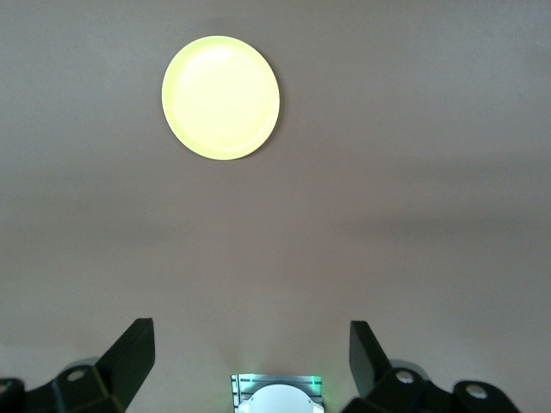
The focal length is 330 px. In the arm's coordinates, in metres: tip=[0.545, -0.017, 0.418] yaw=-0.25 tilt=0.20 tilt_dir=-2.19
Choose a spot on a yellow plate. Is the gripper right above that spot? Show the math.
Yellow plate: at (220, 92)
Where the gripper would land: (286, 169)
Error right in the image ≈ -0.104 m
Error up in the image ≈ 0.126 m
Image right, in the arm's axes = (cos(yaw), sin(yaw)) = (cos(-0.25), sin(-0.25)) = (0.969, -0.247)
Image up, in the arm's axes = (-sin(yaw), cos(yaw)) = (0.247, 0.969)
Move = error right · image right + error up · image up = -0.104 · (0.969, -0.247) + 0.126 · (0.247, 0.969) = (-0.070, 0.148) m
Goal = tip + move = (0.545, -0.017) + (-0.070, 0.148) = (0.475, 0.131) m
Distance to move = √((-0.070)² + 0.148²) = 0.164 m
Lined up (within 0.02 m)? 0.164 ≥ 0.02, so no
